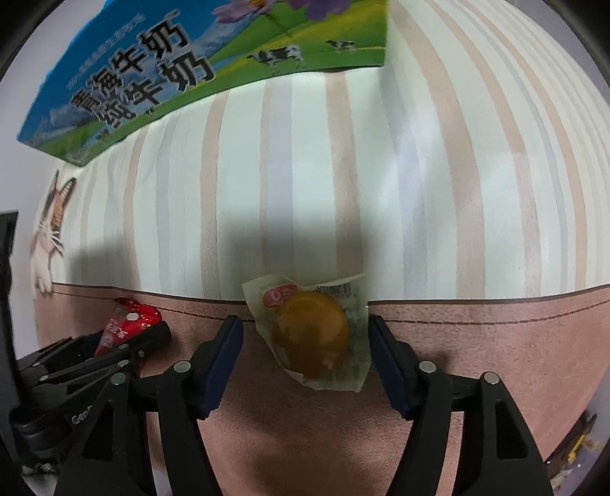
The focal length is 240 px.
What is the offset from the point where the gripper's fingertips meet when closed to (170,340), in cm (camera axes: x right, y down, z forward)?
(-9.6, 2.1, 1.2)

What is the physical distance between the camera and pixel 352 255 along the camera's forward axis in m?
0.11

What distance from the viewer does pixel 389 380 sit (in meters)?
0.08

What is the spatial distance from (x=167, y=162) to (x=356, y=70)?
0.461ft

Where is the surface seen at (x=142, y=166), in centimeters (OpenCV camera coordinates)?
(-12.6, -7.3, 14.2)

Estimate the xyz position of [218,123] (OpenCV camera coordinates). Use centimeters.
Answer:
(-5.4, -8.7, 12.5)

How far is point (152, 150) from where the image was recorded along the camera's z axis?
5.50 inches

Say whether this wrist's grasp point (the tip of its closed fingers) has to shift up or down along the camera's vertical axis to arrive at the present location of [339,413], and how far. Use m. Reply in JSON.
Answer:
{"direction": "down", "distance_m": 0.054}

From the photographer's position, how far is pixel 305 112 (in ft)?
0.38

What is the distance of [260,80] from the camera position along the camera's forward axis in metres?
0.12

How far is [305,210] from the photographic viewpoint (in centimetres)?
11.9

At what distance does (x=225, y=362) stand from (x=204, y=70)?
164mm

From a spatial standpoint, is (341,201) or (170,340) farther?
(170,340)

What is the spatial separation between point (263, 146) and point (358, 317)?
105 mm

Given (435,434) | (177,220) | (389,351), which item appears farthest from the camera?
(177,220)

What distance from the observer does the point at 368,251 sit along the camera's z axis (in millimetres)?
112

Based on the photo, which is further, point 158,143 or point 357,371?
point 158,143

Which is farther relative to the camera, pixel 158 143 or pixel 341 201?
pixel 158 143

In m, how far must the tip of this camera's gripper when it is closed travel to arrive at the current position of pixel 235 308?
0.04

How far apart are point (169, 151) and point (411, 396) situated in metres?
0.20

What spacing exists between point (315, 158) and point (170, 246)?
10.8cm

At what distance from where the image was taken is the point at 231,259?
0.420 feet

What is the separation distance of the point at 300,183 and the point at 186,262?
0.09 metres

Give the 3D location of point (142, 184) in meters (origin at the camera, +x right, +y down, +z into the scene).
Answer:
(-0.123, -0.057, 0.143)

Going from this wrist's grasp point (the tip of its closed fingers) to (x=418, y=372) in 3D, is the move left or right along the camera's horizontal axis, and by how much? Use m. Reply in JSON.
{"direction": "right", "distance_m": 0.038}

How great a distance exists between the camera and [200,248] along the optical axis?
133 millimetres

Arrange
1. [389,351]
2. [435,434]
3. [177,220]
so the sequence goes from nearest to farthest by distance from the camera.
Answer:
[435,434] < [389,351] < [177,220]
